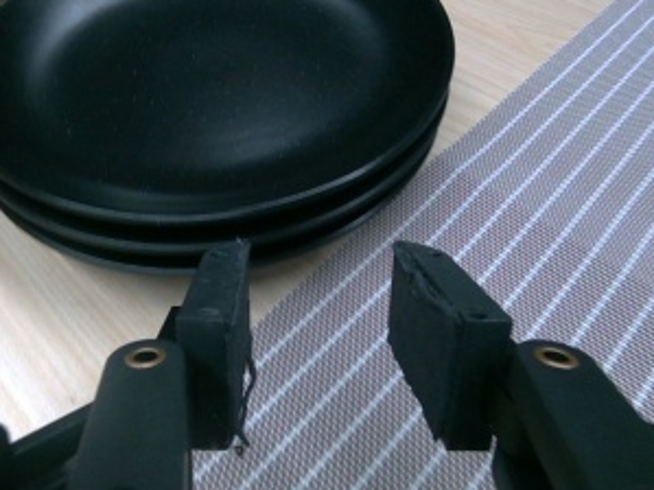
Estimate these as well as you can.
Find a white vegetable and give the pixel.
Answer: No white vegetable visible.
Checking: how far is the point at (27,55) from the mat at pixel (582,204)? A rough figure will do. Spell it out.
Answer: Ten inches.
If I'm looking through this camera, how far away is the plates at pixel (200,106)? A rough figure will do. Spell it out.
Answer: Eight inches.
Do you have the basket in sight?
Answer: Nope.
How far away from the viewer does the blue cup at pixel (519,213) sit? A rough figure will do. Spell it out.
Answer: Not in this picture.
depth of the point at (434,445)
A rough figure will do. Spell it out.
Answer: Six inches.
